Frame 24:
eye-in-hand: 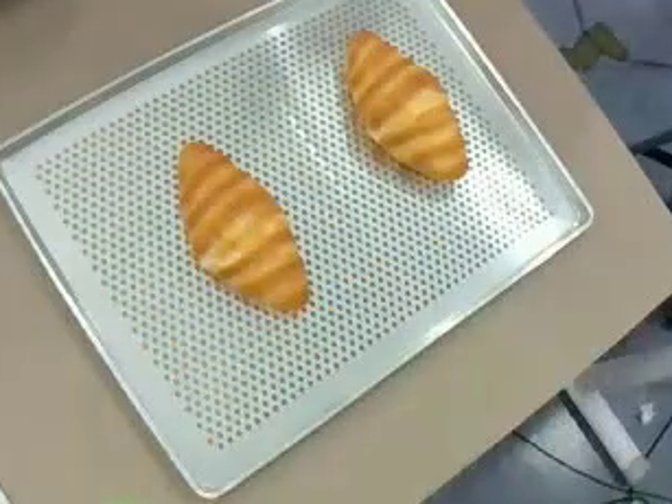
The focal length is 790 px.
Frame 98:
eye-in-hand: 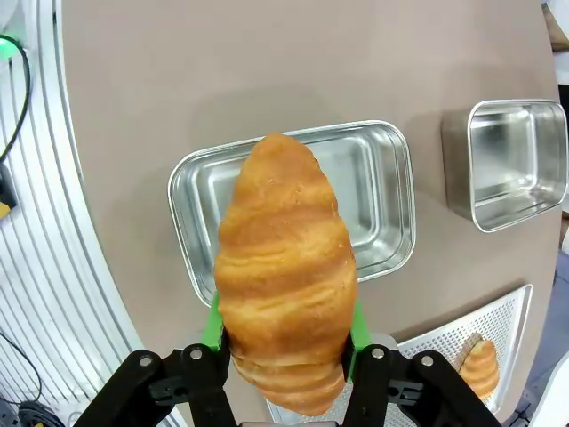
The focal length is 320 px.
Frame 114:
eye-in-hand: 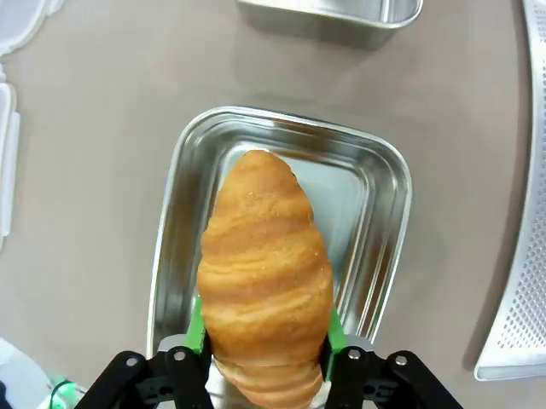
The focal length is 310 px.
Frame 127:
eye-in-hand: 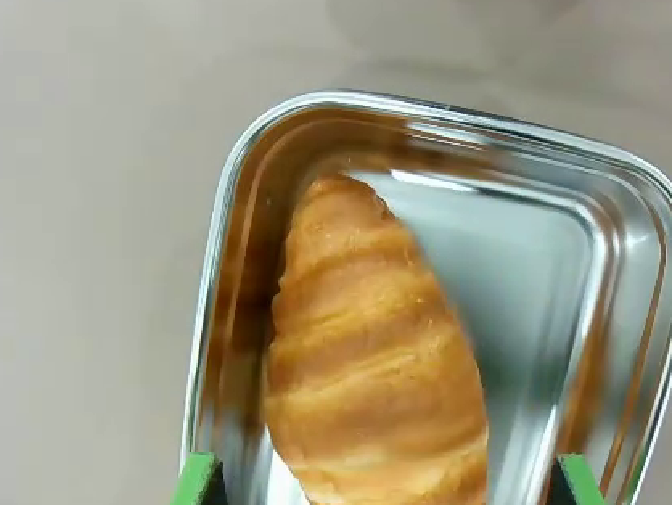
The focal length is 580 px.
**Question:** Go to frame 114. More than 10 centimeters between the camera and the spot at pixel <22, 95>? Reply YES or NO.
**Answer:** YES

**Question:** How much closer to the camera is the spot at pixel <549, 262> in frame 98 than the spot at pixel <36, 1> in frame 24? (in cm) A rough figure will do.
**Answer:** 23 centimeters

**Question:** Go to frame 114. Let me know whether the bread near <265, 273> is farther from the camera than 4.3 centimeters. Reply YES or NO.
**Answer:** YES

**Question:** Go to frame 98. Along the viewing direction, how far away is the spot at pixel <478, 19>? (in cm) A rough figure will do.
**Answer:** around 27 centimeters

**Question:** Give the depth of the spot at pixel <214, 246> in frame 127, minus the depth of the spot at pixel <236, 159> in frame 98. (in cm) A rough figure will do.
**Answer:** -11 centimeters

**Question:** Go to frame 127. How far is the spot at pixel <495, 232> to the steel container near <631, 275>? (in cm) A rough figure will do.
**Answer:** around 5 centimeters

